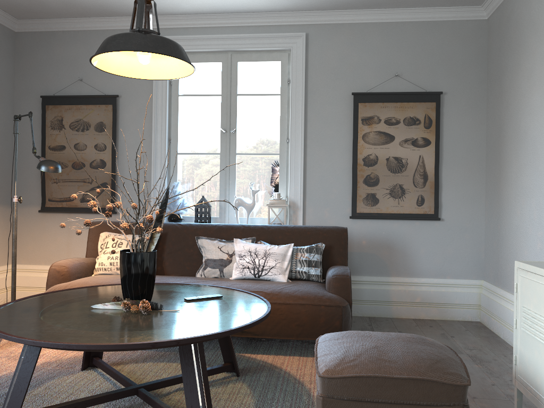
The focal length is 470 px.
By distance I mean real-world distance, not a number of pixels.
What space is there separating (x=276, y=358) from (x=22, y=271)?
2972 millimetres

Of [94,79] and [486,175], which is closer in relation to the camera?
[486,175]

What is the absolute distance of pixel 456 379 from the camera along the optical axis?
1.66 m

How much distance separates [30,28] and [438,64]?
3904 millimetres

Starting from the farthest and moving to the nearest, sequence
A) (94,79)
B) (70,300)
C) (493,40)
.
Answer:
(94,79)
(493,40)
(70,300)

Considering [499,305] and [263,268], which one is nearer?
[263,268]

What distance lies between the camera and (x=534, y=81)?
3189 millimetres

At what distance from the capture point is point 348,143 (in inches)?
169

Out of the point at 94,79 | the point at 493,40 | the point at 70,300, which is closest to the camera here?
the point at 70,300

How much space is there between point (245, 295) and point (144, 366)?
795 mm

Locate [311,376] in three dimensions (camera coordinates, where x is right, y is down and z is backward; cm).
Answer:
(23, 101, -270)

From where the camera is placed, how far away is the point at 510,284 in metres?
3.55

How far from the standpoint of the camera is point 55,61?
461 cm

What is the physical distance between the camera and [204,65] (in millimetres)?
4486

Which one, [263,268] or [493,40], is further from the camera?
[493,40]

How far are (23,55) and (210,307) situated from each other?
3740 millimetres

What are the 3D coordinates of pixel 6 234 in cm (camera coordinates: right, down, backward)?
(-258, 32, -458)

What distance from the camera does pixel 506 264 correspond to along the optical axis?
3.64m

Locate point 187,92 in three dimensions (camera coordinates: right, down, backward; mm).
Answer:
(-805, -1040, -4503)

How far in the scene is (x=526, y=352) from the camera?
203 centimetres

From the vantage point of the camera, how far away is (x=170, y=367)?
280 cm

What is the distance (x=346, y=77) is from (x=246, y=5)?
3.57 feet

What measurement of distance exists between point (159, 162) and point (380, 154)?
205cm
